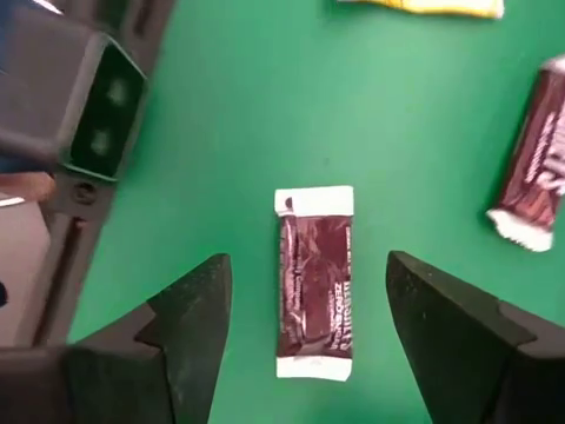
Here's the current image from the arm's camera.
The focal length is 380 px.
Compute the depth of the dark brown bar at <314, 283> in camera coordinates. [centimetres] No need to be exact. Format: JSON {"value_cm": 15}
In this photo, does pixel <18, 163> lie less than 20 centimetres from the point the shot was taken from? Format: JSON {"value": true}
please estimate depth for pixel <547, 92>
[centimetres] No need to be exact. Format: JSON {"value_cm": 17}
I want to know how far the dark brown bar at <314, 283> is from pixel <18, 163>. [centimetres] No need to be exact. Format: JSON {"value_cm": 11}
